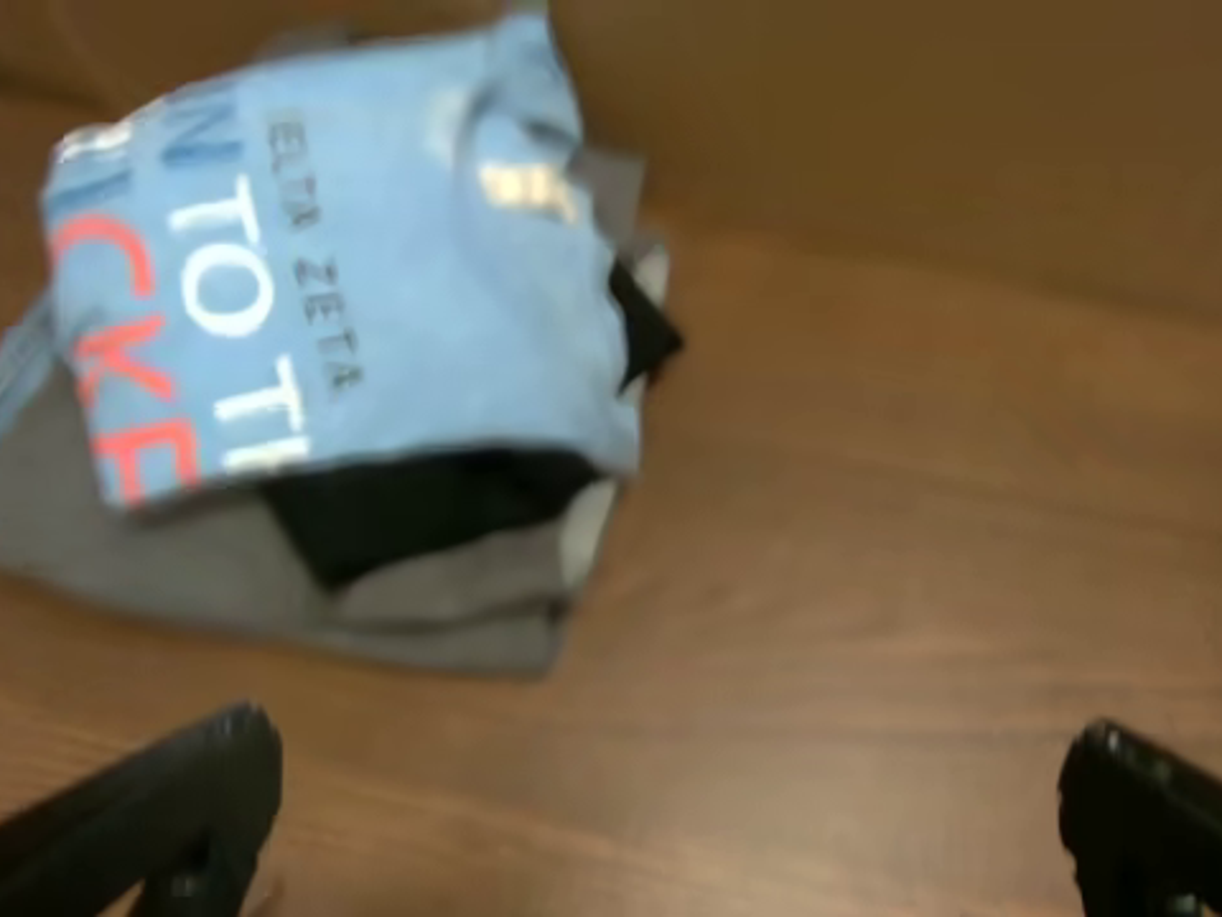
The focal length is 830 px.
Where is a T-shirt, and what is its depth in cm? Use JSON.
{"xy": [344, 243], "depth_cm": 34.2}
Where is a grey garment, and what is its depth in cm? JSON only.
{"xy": [446, 612], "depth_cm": 34.8}
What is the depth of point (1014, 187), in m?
0.481
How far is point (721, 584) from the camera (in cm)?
41.8
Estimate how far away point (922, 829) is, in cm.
36.4
